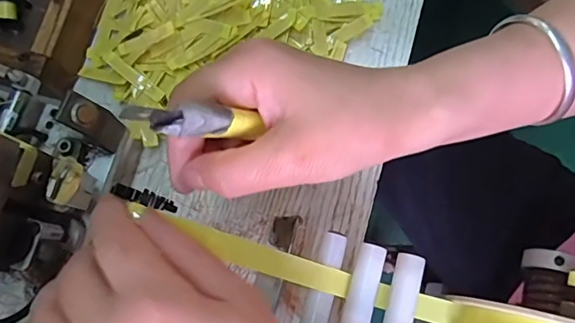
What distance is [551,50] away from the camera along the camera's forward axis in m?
0.237

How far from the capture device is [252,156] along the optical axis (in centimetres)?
20.2

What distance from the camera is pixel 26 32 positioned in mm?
357

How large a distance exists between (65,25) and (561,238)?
478 mm

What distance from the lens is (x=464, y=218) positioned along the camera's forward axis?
523 mm

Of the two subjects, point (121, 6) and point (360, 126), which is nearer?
point (360, 126)

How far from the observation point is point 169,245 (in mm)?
205

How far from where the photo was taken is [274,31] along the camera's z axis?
327 millimetres

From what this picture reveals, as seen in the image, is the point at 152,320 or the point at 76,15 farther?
the point at 76,15

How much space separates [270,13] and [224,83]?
138mm

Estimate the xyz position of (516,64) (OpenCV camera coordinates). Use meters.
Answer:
(0.106, -0.045, 0.230)

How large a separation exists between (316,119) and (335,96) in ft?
0.041

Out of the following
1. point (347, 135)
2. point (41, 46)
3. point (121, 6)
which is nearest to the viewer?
point (347, 135)

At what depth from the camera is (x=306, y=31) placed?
0.331 m

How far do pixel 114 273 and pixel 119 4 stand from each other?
0.232 metres

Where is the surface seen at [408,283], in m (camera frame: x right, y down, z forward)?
(0.061, 0.061, 0.250)

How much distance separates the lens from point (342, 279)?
25.6 cm

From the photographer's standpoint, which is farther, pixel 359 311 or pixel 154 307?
pixel 359 311

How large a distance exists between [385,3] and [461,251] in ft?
0.953

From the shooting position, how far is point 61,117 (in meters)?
0.259

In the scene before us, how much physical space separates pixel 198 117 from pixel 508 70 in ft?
0.468

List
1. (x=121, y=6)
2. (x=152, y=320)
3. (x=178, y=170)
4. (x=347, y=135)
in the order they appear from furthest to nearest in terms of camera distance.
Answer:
(x=121, y=6), (x=178, y=170), (x=347, y=135), (x=152, y=320)

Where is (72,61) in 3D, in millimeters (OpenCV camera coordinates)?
(-145, -68, 336)
